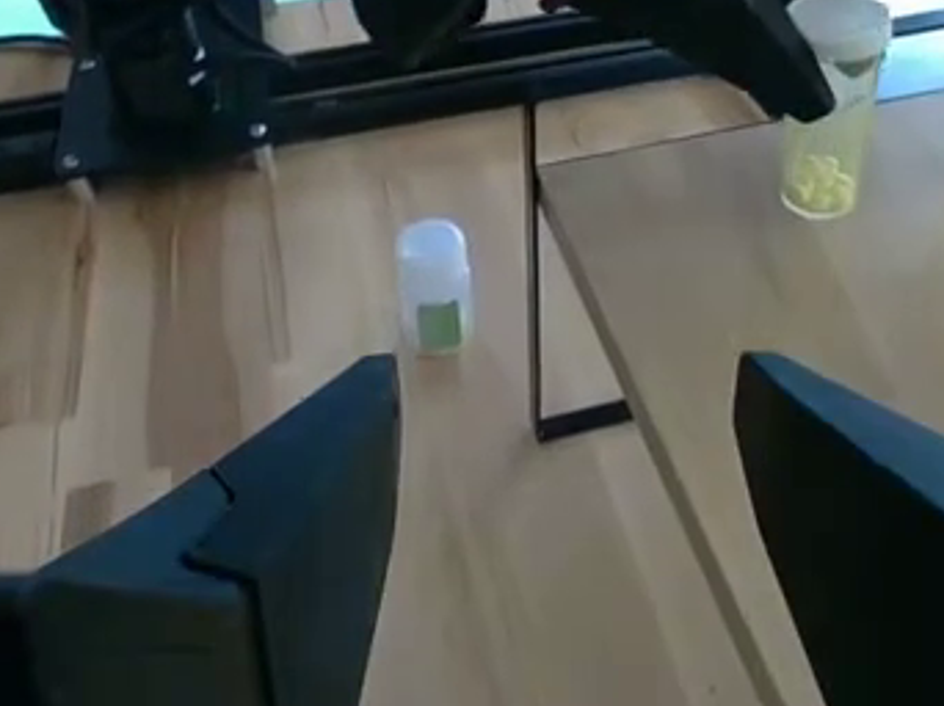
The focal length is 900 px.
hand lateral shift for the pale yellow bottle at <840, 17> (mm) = right by 79
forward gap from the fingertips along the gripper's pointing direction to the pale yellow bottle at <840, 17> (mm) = 143
